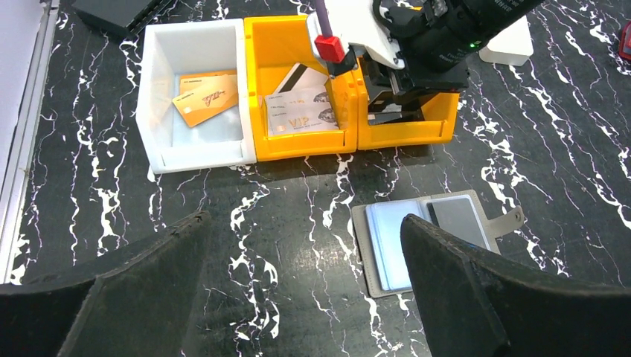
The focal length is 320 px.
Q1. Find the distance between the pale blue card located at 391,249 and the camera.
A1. approximately 34.9 cm

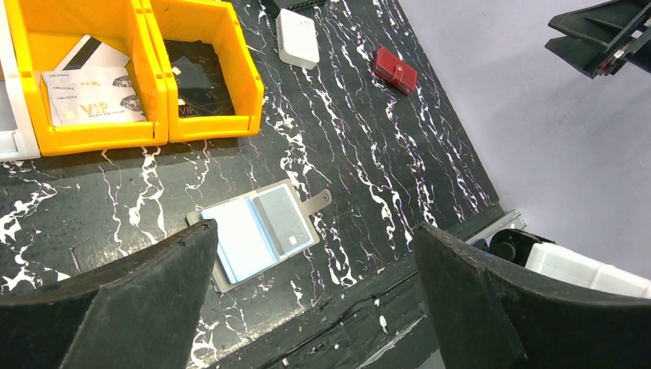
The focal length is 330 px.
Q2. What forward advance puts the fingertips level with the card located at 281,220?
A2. approximately 17.7 cm

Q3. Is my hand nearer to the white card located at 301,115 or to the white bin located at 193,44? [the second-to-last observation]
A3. the white card

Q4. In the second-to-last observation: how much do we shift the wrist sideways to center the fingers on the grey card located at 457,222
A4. 17.5 cm right

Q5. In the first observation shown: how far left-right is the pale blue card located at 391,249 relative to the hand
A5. 9.1 cm right

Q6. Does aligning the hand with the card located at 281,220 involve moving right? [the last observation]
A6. nope

